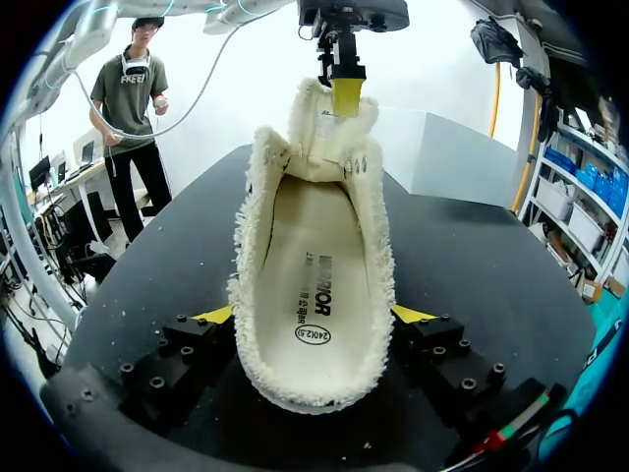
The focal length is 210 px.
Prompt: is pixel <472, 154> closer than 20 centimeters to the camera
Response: no

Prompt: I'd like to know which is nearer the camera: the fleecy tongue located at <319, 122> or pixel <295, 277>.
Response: Should be pixel <295, 277>.

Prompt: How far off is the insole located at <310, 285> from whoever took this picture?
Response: Roughly 11.0 centimeters from the viewpoint.

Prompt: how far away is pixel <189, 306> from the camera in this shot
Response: About 12.2 centimeters.

